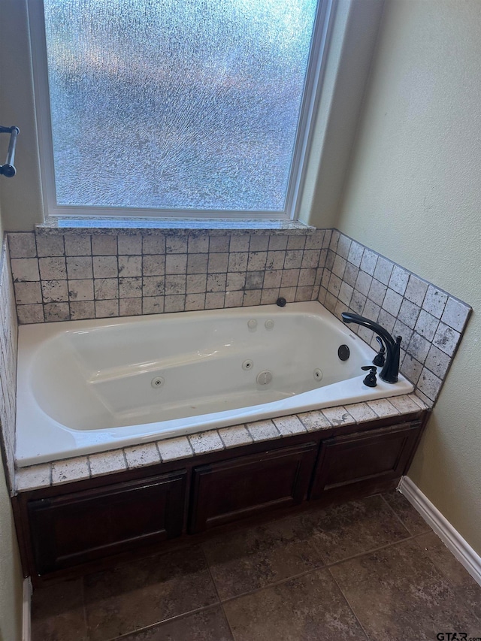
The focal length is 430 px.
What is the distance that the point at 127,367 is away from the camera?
2.11 m

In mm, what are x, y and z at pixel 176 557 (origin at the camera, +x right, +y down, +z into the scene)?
(-236, 881, 1600)

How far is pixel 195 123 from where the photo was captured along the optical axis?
1.99 m

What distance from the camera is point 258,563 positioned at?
63.6 inches

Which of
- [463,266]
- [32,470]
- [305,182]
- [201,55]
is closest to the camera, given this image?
[32,470]

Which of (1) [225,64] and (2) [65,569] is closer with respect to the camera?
(2) [65,569]

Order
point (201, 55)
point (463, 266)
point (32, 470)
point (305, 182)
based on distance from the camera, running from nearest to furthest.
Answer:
point (32, 470) → point (463, 266) → point (201, 55) → point (305, 182)

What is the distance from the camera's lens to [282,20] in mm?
1949

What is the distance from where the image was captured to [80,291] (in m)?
1.97

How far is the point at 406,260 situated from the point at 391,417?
0.68 meters

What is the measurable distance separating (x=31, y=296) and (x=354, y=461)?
5.14 ft

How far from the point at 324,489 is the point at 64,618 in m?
1.04

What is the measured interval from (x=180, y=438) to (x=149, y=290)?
2.82ft

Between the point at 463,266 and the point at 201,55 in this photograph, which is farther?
the point at 201,55

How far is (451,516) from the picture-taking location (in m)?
1.76

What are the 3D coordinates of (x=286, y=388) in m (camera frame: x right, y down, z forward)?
(0.26, 0.38, 2.39)

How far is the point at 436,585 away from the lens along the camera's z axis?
1.61 meters

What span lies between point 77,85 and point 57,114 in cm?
14

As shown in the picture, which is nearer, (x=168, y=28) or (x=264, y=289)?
(x=168, y=28)

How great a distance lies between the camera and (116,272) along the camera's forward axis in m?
1.99

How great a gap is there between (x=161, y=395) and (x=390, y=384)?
109cm

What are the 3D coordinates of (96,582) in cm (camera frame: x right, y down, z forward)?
(-50, 91, 149)

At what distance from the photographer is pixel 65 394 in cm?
179
